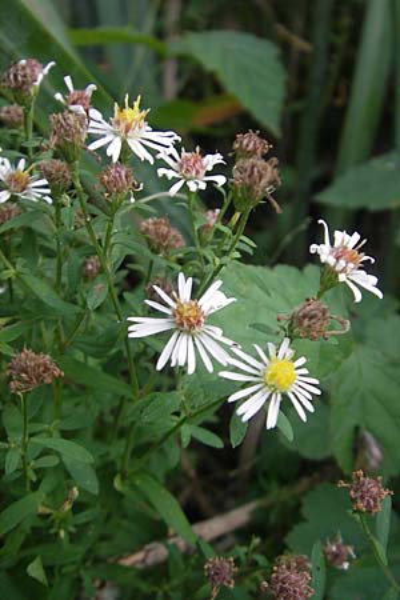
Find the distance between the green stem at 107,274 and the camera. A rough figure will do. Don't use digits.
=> thirty-six centimetres
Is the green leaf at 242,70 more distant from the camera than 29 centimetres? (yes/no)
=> yes
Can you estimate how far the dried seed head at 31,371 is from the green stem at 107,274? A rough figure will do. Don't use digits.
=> three centimetres
